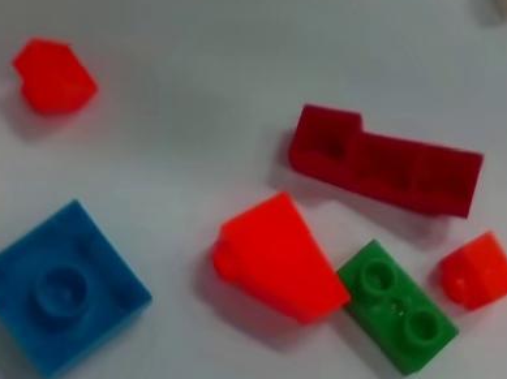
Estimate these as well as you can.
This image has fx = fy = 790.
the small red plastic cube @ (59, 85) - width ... 0.02 m
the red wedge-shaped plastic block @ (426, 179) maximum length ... 0.05 m
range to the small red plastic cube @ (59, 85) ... 0.21 m
